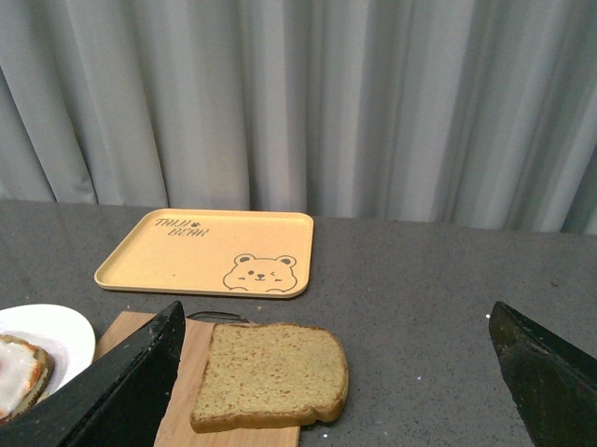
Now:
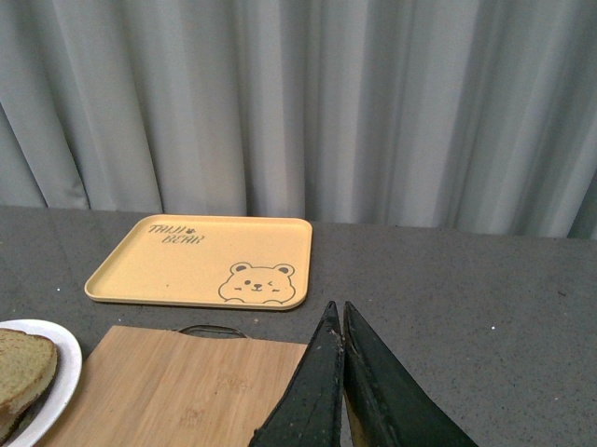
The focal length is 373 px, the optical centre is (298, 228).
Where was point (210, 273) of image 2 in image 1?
[215, 264]
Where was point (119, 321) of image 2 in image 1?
[128, 308]
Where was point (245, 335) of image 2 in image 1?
[249, 321]
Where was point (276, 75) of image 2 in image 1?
[279, 74]
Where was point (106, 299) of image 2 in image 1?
[115, 287]
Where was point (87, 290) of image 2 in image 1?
[96, 278]
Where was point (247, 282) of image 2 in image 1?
[251, 272]
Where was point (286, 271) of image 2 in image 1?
[288, 262]
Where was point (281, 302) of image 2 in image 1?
[283, 291]
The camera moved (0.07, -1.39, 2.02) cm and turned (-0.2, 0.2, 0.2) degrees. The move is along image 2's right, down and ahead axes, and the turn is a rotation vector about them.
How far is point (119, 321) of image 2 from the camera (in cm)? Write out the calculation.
In image 1: (128, 308)
Lens distortion: small
With the camera's turn undone = (128, 308) rotated by (0.2, -0.2, -0.2) degrees = (127, 307)
Shift in y = 307 - 321 = -14 px
Pixels from centre = 307 - 228 = 79 px
Depth = (focal length · move down - pixels from centre · move ahead) / shift = (373 · (-1.39) - 79 · 2.02) / (-14) = (-518.47 - 159.58) / (-14) = -678.05 / (-14) = 48.4 cm
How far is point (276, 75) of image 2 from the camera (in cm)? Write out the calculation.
In image 1: (279, 74)
Lens distortion: small
With the camera's turn undone = (279, 74) rotated by (0.2, -0.2, -0.2) degrees = (277, 73)
Shift in y = 73 - 75 = -2 px, too small to triangulate
Depth by eye ≈ 57.0 cm
